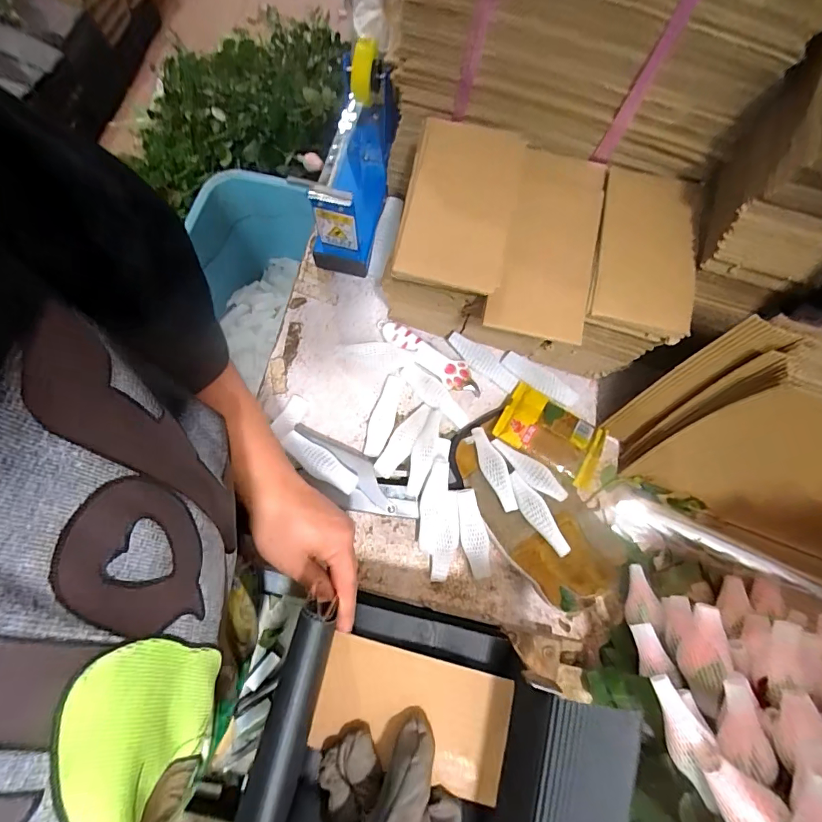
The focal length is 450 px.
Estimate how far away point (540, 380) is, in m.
0.50
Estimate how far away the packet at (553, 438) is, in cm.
48.5
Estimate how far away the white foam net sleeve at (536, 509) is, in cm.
45.1
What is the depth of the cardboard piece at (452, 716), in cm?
33.3
